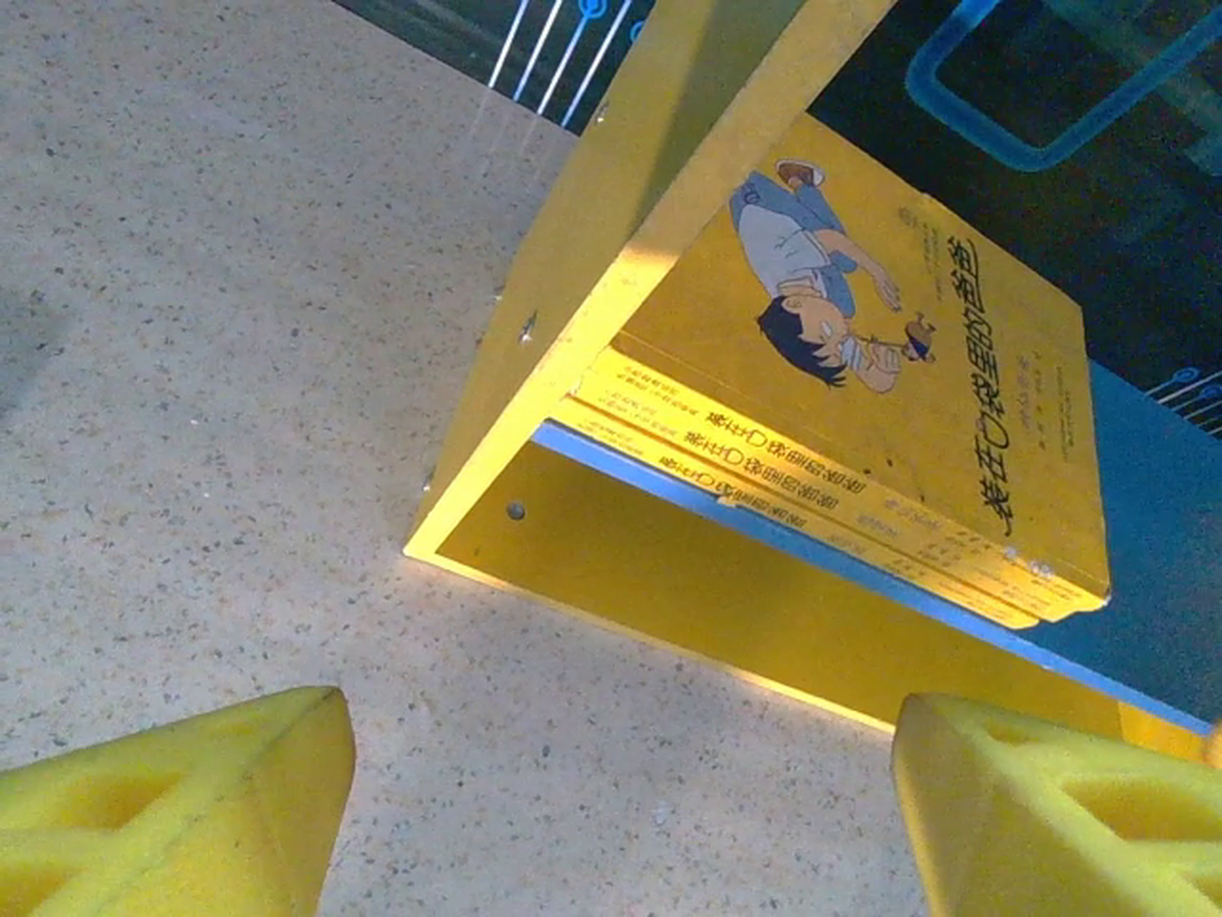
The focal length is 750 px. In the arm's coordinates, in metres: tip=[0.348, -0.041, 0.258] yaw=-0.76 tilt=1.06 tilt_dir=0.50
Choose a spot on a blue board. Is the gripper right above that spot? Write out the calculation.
Blue board: at (1148, 650)
Going straight down, the gripper lands at: (316, 820)
Error right in the image ≈ 0.317 m
Error up in the image ≈ 0.073 m
Image right, in the arm's axes = (cos(yaw), sin(yaw)) = (cos(-0.76), sin(-0.76)) = (0.725, -0.689)
Image up, in the arm's axes = (-sin(yaw), cos(yaw)) = (0.689, 0.725)
Move = error right * image right + error up * image up = 0.317 * (0.725, -0.689) + 0.073 * (0.689, 0.725) = (0.280, -0.165) m
Goal = tip + move = (0.348, -0.041) + (0.280, -0.165) = (0.628, -0.206) m
Distance to move = sqrt(0.280^2 + (-0.165)^2) = 0.325 m
Lined up (within 0.02 m)? 0.325 >= 0.02, so no
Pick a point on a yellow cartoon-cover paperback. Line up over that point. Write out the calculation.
Yellow cartoon-cover paperback: at (854, 325)
Going straight down, the gripper lands at: (316, 820)
Error right in the image ≈ 0.120 m
Error up in the image ≈ 0.150 m
Image right, in the arm's axes = (cos(yaw), sin(yaw)) = (cos(-0.76), sin(-0.76)) = (0.725, -0.689)
Image up, in the arm's axes = (-sin(yaw), cos(yaw)) = (0.689, 0.725)
Move = error right * image right + error up * image up = 0.120 * (0.725, -0.689) + 0.150 * (0.689, 0.725) = (0.190, 0.026) m
Goal = tip + move = (0.348, -0.041) + (0.190, 0.026) = (0.538, -0.015) m
Distance to move = sqrt(0.190^2 + 0.026^2) = 0.192 m
Lined up to begin with (within 0.02 m)? 0.192 >= 0.02, so no
